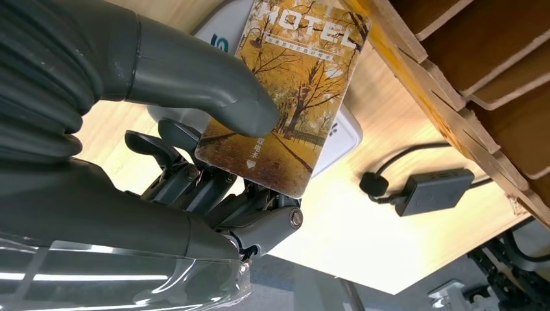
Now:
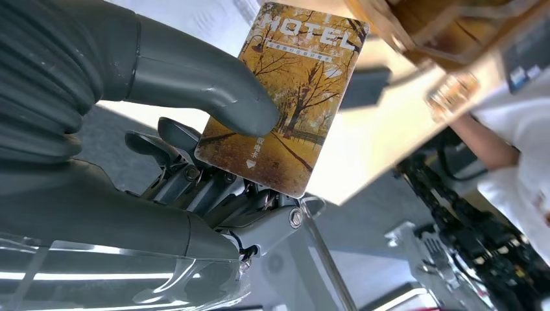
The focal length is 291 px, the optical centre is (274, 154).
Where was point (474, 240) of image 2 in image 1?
out of view
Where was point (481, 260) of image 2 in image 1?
out of view
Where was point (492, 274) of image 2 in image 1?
out of view
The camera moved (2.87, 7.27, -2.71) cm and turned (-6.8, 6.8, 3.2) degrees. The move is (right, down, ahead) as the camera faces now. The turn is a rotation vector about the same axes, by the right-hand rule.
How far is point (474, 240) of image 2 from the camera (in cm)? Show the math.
In image 1: out of view, so can't triangulate
Depth by eye ≈ 201.3 cm
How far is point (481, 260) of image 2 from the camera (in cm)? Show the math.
In image 1: out of view, so can't triangulate
Depth by eye ≈ 196.6 cm
